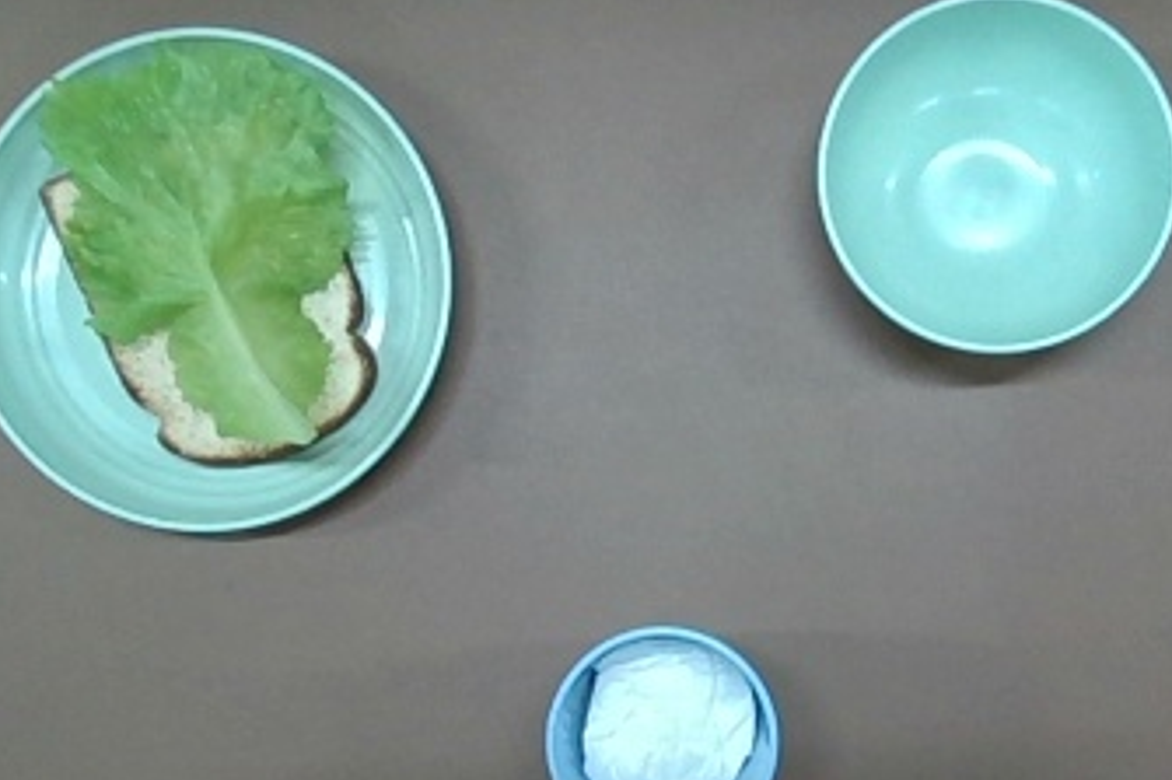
Query: Is a finger opening of 5.5 cm wide enough for the lettuce leaf?
a. Yes b. No
Result: b
Query: To place the green bowl at (998, 166) at the lettuce leaf, which direction across the image would it travel, left or right?
a. left b. right
Result: a
Query: Which is it in the photo: is the plate at (57, 400) up or down from the green bowl at (998, 166)?
a. up b. down
Result: b
Query: Compared with the green bowl at (998, 166), is the plate at (57, 400) further right or left in the photo?
a. left b. right
Result: a
